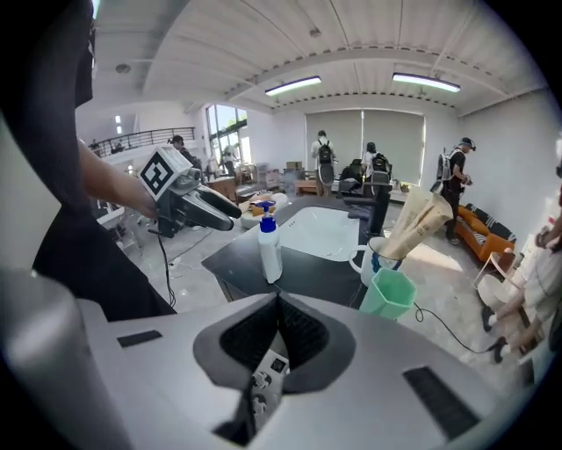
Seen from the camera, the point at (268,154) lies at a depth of 14.2 feet.
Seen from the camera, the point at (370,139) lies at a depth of 9.3 feet.
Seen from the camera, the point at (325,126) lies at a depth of 10.8 feet.
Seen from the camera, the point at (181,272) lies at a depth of 4.2 feet.
